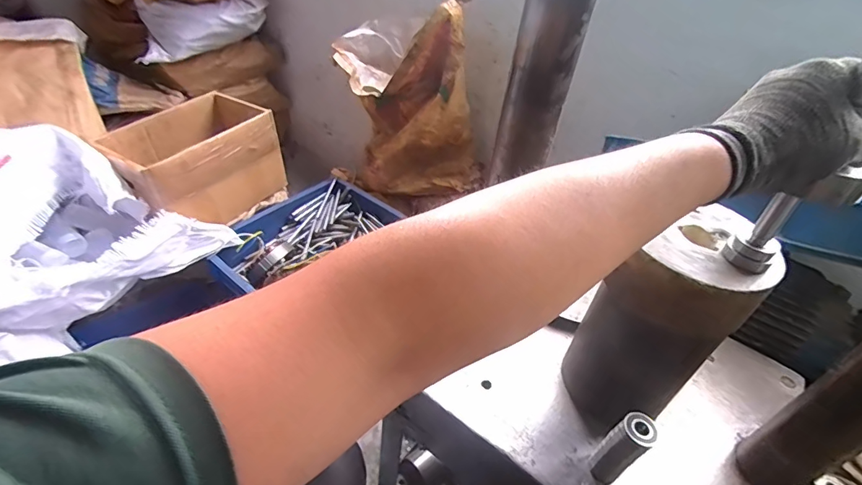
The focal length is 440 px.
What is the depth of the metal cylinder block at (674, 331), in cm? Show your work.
Opposite edges: (747, 219), (574, 407)
Physical span ~ 28.9 cm
Span in the image = sqrt((747 - 574)**2 + (407 - 219)**2) = 255 px
Depth = focal length * physical span / span in the image = 440 * 28.9 / 255 = 49.9 cm
